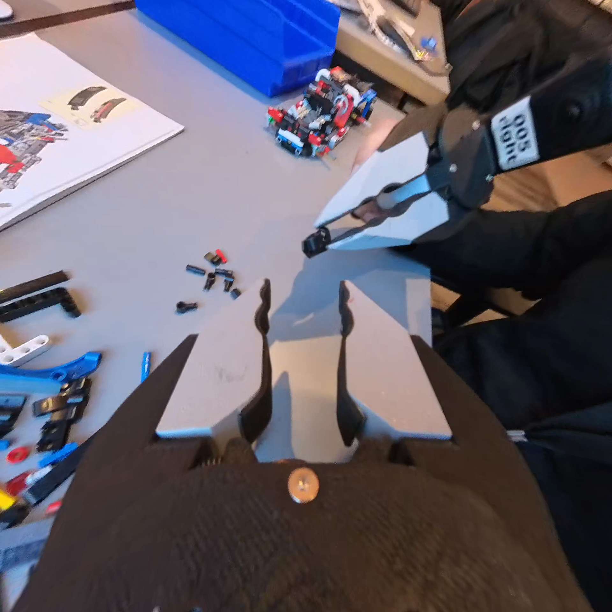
From where the camera sits, does the black L-shaped beam located at (36, 303) lie nearer than pixel (357, 258)? Return a boolean. True
From where the camera sits, does the open instruction booklet located at (66, 126) lie nearer than the white beam located at (23, 347)? Return a boolean. False
From where the camera sits, does the blue bin located at (251, 36) lie nearer than the grey bench located at (205, 198)? Return a boolean. False
From where the camera sits, does pixel (397, 109) lie nearer than the partly built lego car located at (321, 122)? Return a boolean. False
From where the camera sits, does pixel (127, 280) lie nearer than pixel (585, 170)? Return a boolean. True
From where the camera sits, does pixel (545, 357) lie nearer than pixel (511, 251)? Return a boolean. True
Is pixel (281, 69) less than 90 cm from the camera? Return a boolean. True
Distance between the grey bench located at (205, 198) and the partly built lego car located at (321, 122) please Close to 21.8 cm.
